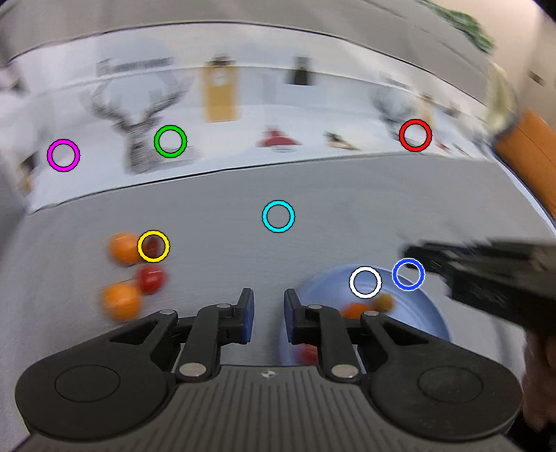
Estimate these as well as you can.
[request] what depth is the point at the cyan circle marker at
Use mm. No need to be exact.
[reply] about 348 mm
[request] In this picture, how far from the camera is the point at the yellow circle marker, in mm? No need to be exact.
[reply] about 264 mm
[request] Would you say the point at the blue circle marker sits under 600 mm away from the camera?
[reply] yes
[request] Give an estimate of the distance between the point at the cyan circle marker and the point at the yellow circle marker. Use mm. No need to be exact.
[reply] about 167 mm
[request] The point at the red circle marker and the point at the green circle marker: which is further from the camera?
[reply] the point at the red circle marker
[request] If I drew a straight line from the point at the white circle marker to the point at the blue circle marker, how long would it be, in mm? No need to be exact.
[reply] about 87 mm
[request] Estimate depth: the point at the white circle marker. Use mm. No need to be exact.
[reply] about 282 mm
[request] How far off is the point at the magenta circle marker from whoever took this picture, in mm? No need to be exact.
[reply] about 324 mm
